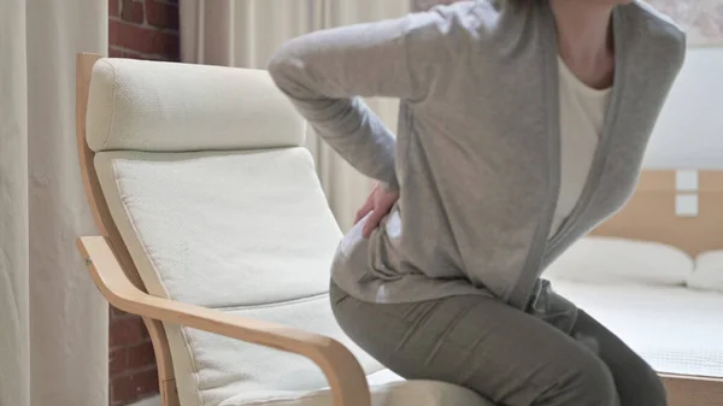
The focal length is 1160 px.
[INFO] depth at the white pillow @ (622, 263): 475 centimetres
